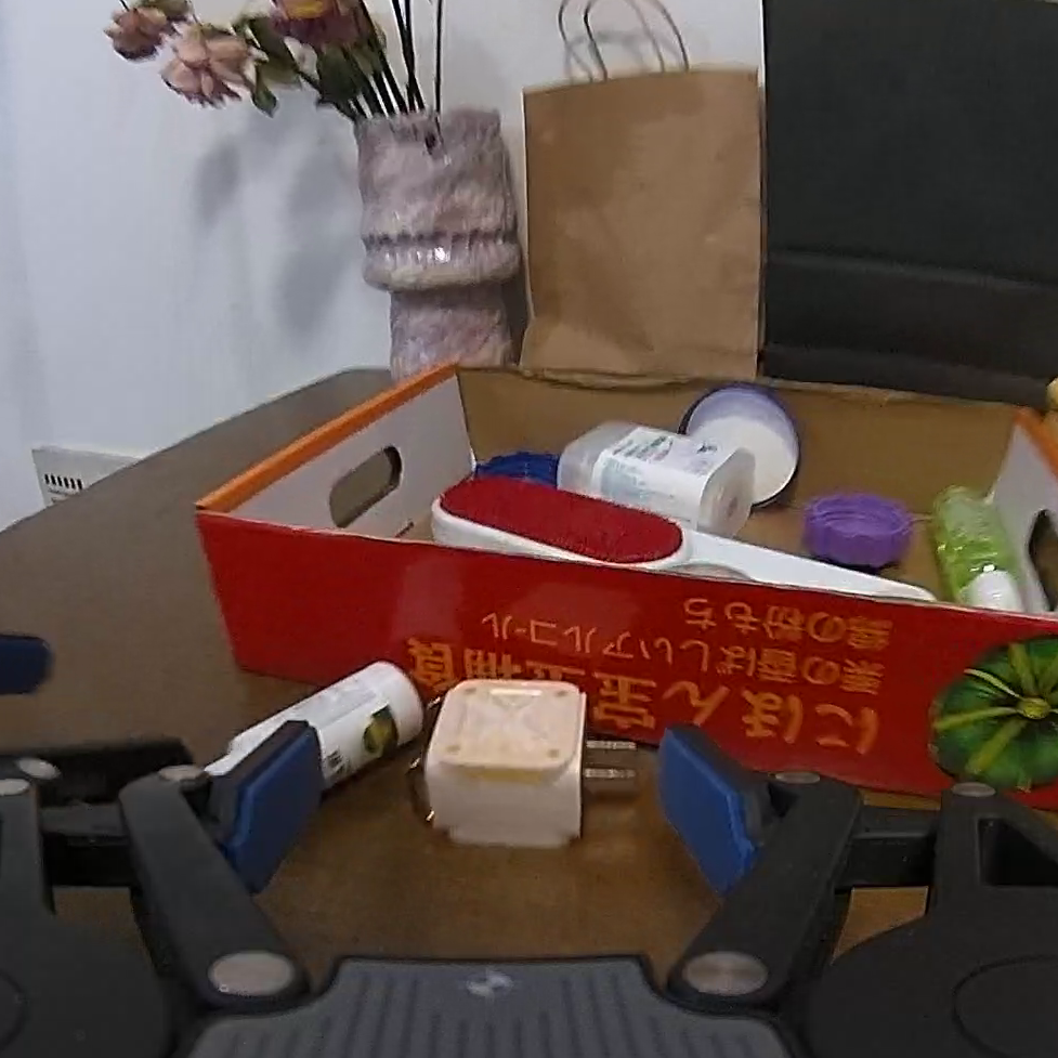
> In the horizontal range covered by the adapter and the bottle at pixel <338, 723>, is the bottle at pixel <338, 723> at the left or right end?
left
> Which way, right or left, is the correct direction to pan the camera to centre the purple lid?
right
> If the arm must approach the white jar from the side without crossing over the bottle at pixel <338, 723> in the image, should it come from the left or right?
right
> If a second camera were placed far out along the first camera's view direction, facing back at it, which object would it see as closer, the purple lid or the adapter?
the purple lid
> Dragging the purple lid to the right in the image: toward the centre or away from the centre?
away from the centre
